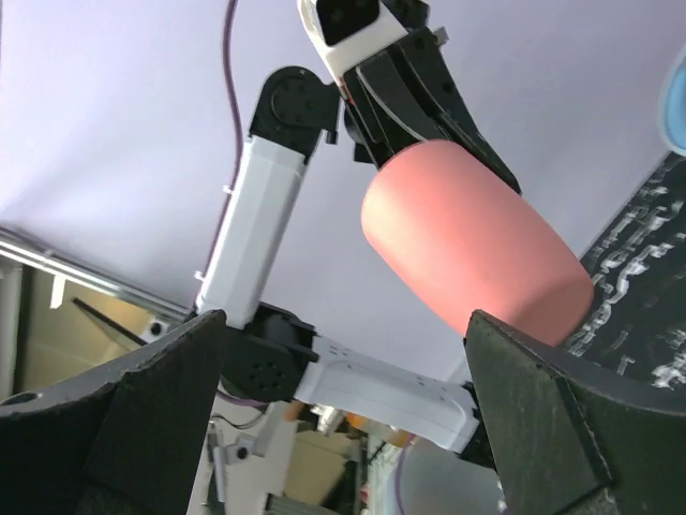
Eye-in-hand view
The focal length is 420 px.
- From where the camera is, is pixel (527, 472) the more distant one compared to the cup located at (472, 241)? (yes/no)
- no
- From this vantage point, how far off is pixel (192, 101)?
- The camera is 63.3 cm from pixel (192, 101).
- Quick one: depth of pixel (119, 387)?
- Roughly 8.1 cm from the viewpoint.
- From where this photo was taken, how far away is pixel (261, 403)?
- 88.3 cm from the camera.
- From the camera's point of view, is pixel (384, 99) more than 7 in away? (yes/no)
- yes
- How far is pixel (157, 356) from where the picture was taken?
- That's 9.8 cm.
